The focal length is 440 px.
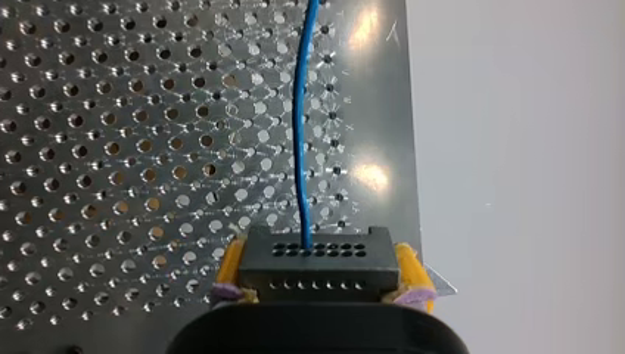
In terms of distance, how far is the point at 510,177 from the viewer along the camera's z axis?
36.3cm

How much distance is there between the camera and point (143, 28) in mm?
293

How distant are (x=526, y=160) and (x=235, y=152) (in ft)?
0.774

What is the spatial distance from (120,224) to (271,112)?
12.8 cm

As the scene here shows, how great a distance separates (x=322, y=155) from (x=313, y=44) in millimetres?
78

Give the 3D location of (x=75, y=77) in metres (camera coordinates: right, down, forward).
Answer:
(-0.154, -0.072, 0.288)

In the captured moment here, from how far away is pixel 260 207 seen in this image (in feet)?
1.038

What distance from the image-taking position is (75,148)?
29.3 centimetres

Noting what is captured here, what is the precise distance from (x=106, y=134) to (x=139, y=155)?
2.4 centimetres

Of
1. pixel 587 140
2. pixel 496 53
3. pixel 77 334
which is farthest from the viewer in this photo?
pixel 587 140

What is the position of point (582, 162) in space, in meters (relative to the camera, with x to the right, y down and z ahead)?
(0.226, -0.022, 0.376)

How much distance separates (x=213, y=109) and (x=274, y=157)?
0.053 meters

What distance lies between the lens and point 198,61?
0.301m

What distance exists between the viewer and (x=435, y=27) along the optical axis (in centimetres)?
34.0

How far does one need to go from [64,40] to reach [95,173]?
8.7 cm

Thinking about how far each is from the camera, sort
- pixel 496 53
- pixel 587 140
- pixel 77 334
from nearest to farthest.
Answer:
1. pixel 77 334
2. pixel 496 53
3. pixel 587 140

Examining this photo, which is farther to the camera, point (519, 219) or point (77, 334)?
point (519, 219)

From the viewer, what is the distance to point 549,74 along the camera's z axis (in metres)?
0.361

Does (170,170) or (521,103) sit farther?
(521,103)

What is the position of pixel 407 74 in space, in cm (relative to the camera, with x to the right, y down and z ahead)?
(6.9, -8.4, 32.7)

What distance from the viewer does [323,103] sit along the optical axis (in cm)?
31.8

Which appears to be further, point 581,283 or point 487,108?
point 581,283

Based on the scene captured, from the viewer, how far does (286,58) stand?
0.311 meters
